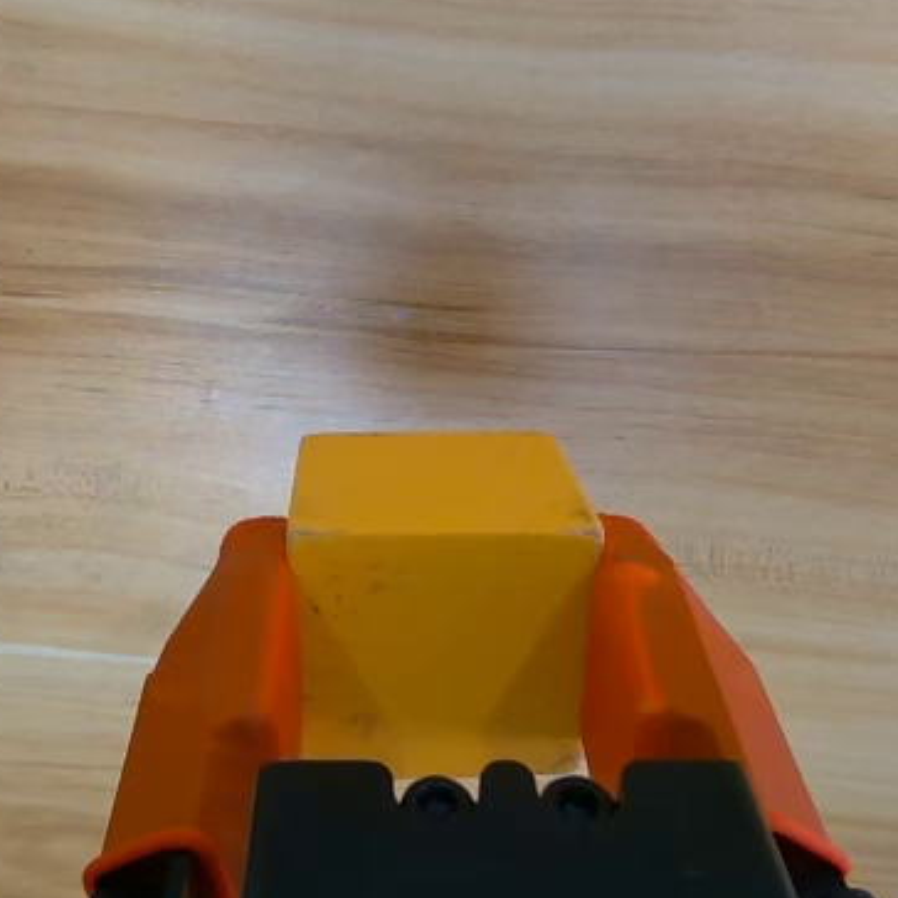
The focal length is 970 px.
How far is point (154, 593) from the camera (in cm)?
25.8
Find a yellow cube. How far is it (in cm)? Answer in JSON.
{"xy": [442, 551], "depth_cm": 12.7}
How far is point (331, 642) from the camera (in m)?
0.13
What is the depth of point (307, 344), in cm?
23.3
